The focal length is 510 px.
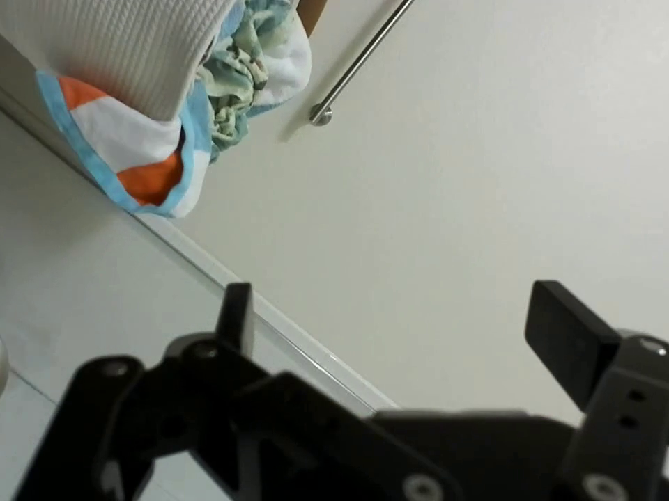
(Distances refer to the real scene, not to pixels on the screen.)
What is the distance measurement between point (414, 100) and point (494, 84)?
0.18 metres

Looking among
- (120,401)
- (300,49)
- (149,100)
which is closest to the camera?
(120,401)

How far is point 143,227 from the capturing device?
3.679ft

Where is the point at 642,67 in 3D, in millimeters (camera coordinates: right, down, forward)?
(670, -402, 1170)

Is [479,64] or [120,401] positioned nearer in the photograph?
[120,401]

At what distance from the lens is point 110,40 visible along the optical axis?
0.55 metres

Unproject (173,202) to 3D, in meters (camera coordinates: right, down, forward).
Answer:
(-0.204, -0.061, 0.632)

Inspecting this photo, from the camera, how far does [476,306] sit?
3.955 ft

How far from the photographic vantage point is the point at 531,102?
1.16 meters

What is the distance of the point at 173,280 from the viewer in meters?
1.10

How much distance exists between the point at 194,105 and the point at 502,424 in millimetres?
609

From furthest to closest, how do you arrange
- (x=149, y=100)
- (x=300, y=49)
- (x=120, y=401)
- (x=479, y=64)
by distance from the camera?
1. (x=479, y=64)
2. (x=300, y=49)
3. (x=149, y=100)
4. (x=120, y=401)

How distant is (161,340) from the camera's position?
1.00 m

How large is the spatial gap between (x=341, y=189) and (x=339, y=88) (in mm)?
218

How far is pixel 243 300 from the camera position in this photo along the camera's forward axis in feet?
0.46

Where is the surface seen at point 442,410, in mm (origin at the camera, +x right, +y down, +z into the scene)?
(253, 378, 1221)

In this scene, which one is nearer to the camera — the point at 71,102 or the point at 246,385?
the point at 246,385

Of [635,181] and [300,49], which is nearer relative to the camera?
[300,49]

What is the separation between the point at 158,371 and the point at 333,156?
3.477ft

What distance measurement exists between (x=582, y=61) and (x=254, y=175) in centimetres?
75.9

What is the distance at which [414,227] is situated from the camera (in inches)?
46.29

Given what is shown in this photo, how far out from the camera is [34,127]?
1.07m

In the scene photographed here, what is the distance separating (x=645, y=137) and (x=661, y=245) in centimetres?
25.0
